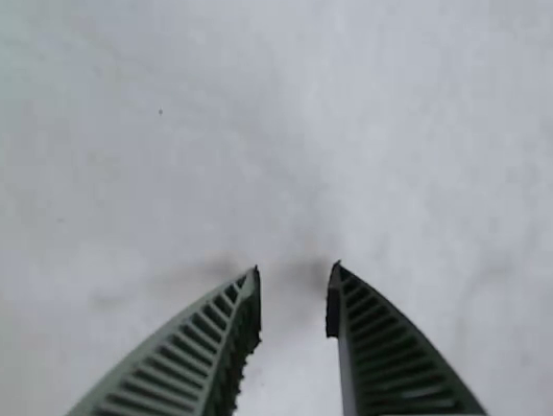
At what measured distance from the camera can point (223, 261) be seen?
0.129 meters

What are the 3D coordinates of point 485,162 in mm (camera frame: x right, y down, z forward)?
(55, -12, 124)

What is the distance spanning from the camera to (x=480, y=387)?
0.439ft

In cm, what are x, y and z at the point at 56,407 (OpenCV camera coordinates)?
(-6.2, 5.6, 13.6)

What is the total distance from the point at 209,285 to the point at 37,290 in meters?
0.047

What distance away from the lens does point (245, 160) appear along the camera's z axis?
0.410 feet

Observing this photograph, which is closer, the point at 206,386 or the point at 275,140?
the point at 206,386

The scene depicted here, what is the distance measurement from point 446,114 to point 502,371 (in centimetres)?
7.4

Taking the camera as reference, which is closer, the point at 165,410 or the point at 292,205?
the point at 165,410

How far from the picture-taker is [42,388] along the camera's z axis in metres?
0.135

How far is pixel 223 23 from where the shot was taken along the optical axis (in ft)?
0.393

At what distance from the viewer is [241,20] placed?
0.393 ft

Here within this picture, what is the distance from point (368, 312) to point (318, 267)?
29 mm

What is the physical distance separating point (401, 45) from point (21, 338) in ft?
0.424

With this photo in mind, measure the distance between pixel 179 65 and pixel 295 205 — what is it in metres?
0.047

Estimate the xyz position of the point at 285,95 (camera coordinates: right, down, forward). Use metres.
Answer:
(0.002, -0.029, 0.122)

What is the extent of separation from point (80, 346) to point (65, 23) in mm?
86

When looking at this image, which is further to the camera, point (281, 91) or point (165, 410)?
point (281, 91)

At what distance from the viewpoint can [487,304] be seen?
5.11 inches

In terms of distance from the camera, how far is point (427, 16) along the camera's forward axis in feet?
0.390

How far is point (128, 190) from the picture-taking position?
4.99 inches
